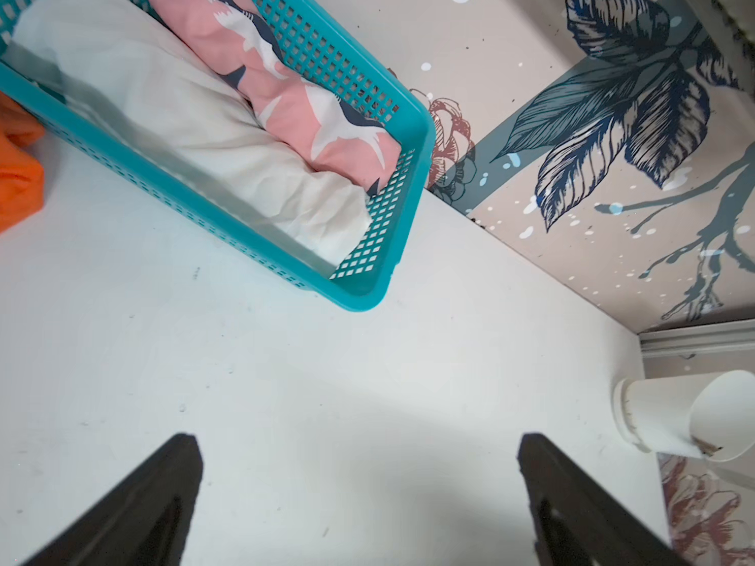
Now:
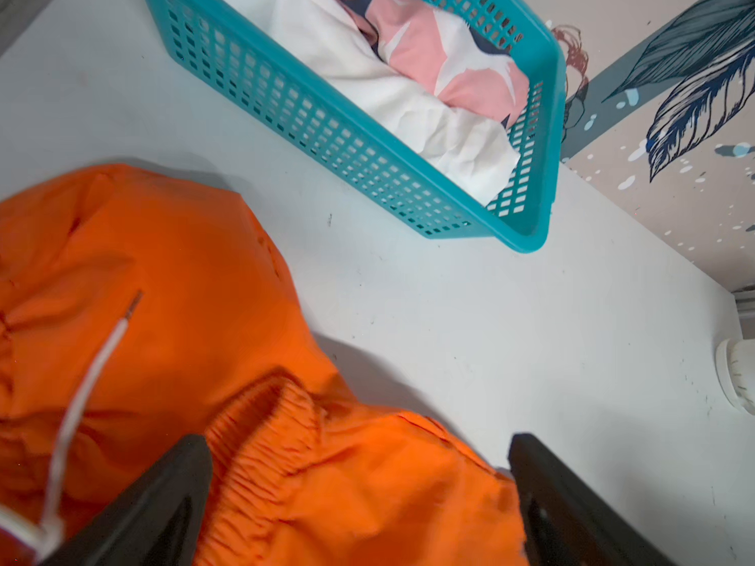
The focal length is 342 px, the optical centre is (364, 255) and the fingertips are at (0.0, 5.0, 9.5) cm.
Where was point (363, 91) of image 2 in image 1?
[223, 160]
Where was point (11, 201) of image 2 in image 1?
out of view
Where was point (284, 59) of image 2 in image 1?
[106, 145]
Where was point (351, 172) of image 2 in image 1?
[211, 231]
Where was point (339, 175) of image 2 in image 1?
[208, 231]
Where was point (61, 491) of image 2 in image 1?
out of view
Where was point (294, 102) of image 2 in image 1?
[129, 176]
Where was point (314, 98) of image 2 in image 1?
[139, 177]
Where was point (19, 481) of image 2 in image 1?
out of view
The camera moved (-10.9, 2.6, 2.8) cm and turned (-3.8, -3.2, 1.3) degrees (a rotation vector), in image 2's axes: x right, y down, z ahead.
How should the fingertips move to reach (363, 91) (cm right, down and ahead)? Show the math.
Same point in image 1: (223, 160)
Lens distortion: small
Without the rotation = (223, 160) rotated by (3.8, 3.2, -1.3) degrees = (240, 140)
Disparity in x = 240 - 363 = -123 px
Pixels from centre = 240 - 364 = -124 px
Depth = (focal length · move right - pixels from centre · move ahead) / disparity = (342 · (-10.9) - (-124) · 2.8) / (-123) = (-3727.8 - (-347.2)) / (-123) = -3380.6 / (-123) = 27.5 cm
Right of the camera ≈ 0.0 cm
Down from the camera ≈ -12.4 cm
From the fingertips = (right, down, depth) - fingertips = (0.0, -12.4, 27.5) - (0.0, 5.0, 9.5) = (0.0, -17.4, 18.0) cm
If I closed now, would that point be between the fingertips? no
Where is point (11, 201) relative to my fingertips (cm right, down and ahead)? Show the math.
Same point in image 1: out of view, so can't triangulate
Depth by eye ≈ 18.7 cm
Right of the camera ≈ -19.3 cm
Down from the camera ≈ -2.8 cm
From the fingertips = (right, down, depth) - fingertips = (-19.3, -2.8, 18.7) - (0.0, 5.0, 9.5) = (-19.3, -7.8, 9.2) cm
If I closed now, would that point be between the fingertips? no
